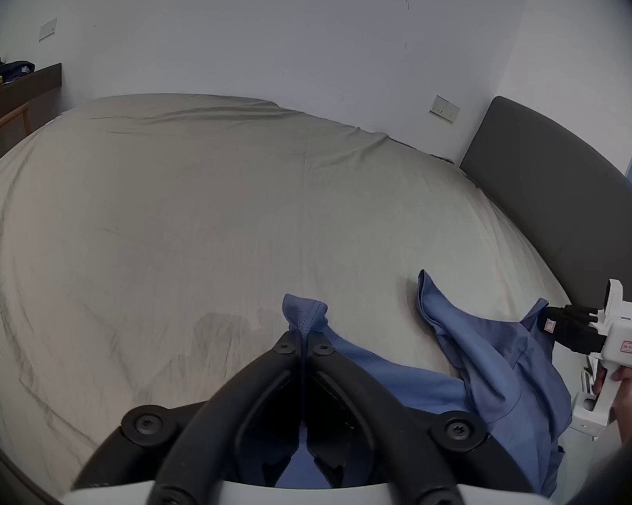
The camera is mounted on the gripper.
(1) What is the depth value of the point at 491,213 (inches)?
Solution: around 26.9 in
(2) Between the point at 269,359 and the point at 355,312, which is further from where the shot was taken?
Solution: the point at 355,312
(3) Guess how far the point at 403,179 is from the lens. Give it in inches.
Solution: around 22.9 in
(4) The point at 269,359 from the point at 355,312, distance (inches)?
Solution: around 7.0 in
